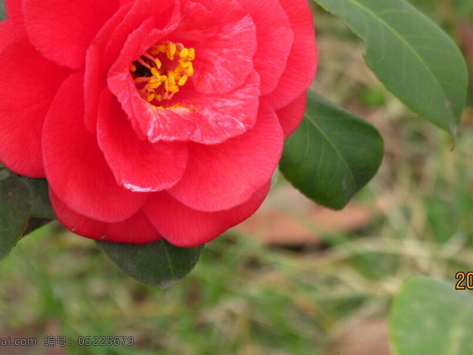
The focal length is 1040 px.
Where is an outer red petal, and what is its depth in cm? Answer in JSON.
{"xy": [82, 161], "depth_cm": 25.4}
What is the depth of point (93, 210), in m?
0.25
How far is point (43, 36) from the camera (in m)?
0.25
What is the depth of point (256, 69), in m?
0.27
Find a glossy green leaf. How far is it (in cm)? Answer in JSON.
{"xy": [399, 45], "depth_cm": 30.3}
